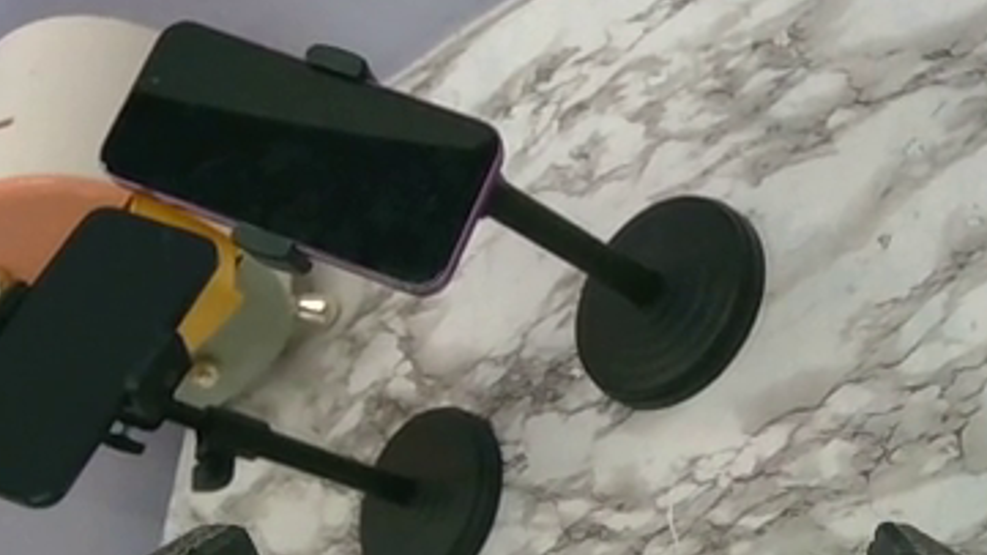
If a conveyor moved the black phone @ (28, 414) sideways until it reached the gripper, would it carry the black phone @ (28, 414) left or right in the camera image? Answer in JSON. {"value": "right"}
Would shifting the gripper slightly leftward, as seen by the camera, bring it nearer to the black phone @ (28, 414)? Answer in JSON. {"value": "yes"}
